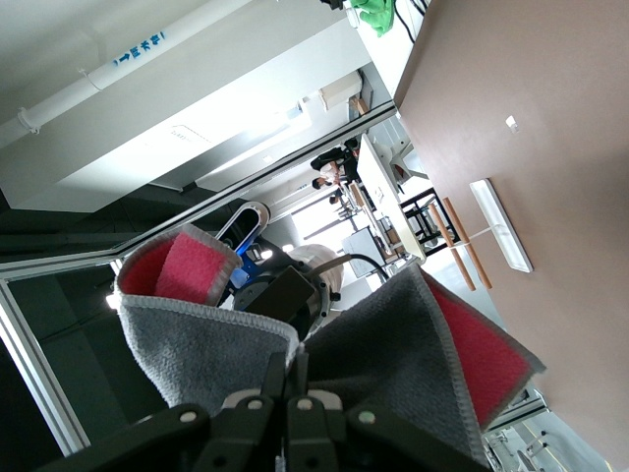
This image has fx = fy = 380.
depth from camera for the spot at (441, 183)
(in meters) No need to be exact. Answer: around 1.2 meters
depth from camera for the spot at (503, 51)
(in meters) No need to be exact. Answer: around 0.6 meters
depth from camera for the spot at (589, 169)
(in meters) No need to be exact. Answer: around 0.5 meters
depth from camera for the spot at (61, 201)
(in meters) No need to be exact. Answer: around 2.9 meters
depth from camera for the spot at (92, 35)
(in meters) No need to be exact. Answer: around 2.4 meters
